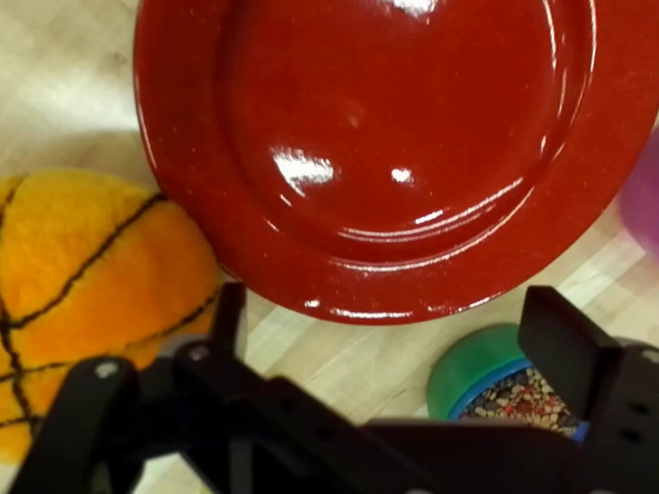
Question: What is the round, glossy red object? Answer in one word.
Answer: Plate

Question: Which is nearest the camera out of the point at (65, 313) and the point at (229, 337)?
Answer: the point at (229, 337)

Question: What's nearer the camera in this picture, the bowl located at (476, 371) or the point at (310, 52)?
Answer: the point at (310, 52)

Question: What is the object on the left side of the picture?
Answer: A plush basketball

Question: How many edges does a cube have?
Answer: Twelve edges

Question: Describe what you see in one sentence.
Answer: A shiny red plate lies on a light wooden surface beside an orange plush basketball, with a green and blue container of small multicolored pieces and part of a purple object also in view, and black gripper parts along the bottom.

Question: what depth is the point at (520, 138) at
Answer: about 29cm

